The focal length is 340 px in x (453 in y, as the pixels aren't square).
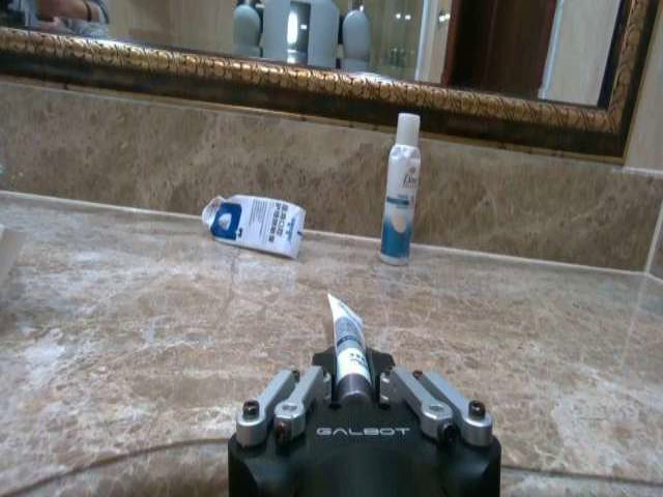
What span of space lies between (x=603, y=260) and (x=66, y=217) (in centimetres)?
79.0

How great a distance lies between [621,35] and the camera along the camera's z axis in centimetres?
47.6

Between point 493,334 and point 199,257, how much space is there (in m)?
0.31

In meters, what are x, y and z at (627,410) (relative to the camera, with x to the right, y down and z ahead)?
(0.195, 0.077, 0.223)

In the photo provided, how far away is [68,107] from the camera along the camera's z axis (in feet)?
1.63

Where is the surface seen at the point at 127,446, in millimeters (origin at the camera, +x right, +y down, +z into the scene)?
(-96, 66, 155)

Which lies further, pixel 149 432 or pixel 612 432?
pixel 612 432

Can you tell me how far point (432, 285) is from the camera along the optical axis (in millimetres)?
385

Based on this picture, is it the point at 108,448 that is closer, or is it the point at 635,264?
the point at 108,448

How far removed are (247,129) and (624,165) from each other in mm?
577

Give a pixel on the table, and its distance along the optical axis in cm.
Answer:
(154, 330), 23.9 cm

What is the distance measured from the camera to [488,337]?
29.0 centimetres

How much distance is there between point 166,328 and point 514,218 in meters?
0.50

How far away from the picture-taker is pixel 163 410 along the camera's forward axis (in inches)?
6.96

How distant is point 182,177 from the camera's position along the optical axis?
1.689 ft

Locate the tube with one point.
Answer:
(346, 342)

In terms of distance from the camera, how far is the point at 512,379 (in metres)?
0.24

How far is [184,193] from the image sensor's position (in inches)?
20.42
